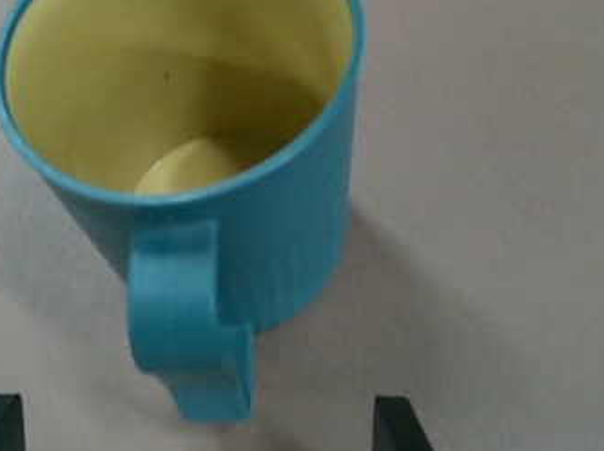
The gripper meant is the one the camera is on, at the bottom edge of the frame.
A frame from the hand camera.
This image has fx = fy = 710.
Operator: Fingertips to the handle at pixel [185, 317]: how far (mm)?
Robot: My estimate: 50 millimetres.
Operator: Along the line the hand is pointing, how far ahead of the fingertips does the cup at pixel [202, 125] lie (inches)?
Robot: Around 3.2 inches forward.
